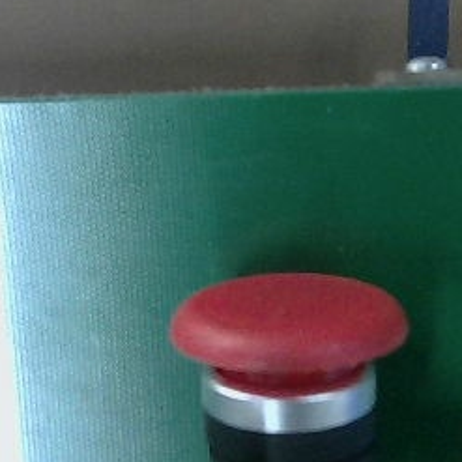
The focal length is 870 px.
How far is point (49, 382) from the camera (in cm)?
17.2
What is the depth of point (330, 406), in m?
0.142
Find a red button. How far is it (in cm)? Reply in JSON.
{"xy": [270, 328], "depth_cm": 14.2}
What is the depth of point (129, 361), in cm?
16.9
